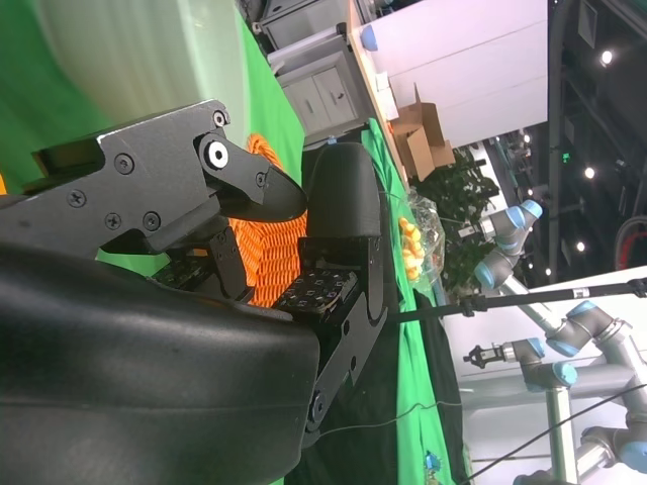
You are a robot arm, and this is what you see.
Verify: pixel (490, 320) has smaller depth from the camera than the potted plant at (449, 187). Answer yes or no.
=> yes
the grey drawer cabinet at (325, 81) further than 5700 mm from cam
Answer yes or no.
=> no
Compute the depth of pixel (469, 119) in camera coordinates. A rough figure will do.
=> 282 cm
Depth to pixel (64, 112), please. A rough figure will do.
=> 32 cm
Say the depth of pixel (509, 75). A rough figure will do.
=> 256 cm
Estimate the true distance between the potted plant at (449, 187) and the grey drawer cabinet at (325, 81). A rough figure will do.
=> 283 cm
